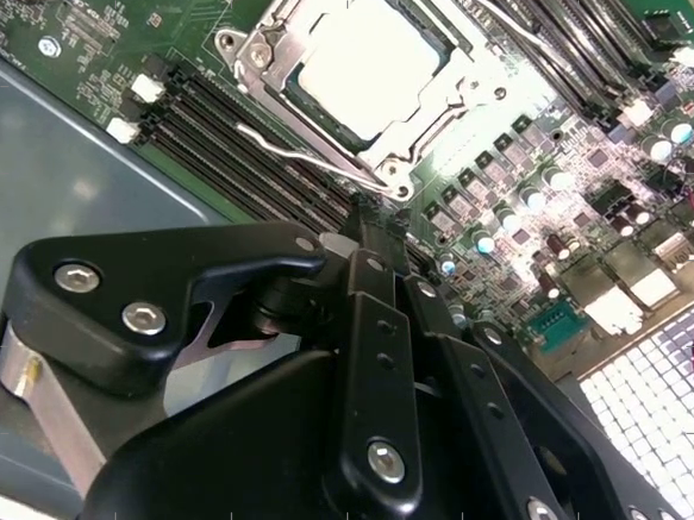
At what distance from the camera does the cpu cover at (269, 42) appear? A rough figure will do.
18 centimetres
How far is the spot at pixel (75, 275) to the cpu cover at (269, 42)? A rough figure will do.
13 centimetres
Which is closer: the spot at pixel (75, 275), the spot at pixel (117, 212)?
the spot at pixel (75, 275)
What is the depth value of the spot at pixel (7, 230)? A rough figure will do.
22 centimetres
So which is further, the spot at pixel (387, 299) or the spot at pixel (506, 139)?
the spot at pixel (506, 139)
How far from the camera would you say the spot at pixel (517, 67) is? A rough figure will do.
19 centimetres
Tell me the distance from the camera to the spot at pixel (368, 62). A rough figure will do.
18 centimetres
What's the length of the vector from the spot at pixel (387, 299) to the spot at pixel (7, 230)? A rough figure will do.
20 centimetres
